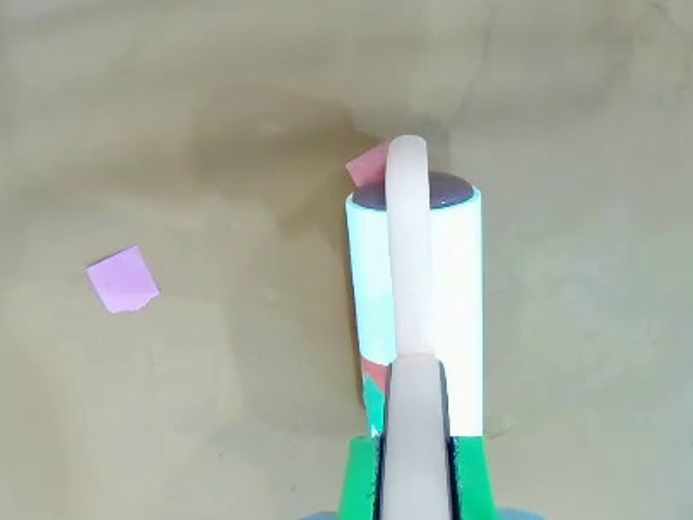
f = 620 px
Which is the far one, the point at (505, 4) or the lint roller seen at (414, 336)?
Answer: point at (505, 4)
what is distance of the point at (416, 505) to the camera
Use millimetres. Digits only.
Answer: 117
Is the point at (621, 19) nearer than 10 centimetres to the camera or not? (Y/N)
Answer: N
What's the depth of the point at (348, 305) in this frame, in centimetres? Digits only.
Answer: 23.7
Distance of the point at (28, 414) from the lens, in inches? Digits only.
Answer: 8.3
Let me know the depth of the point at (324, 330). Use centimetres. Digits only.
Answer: 23.7
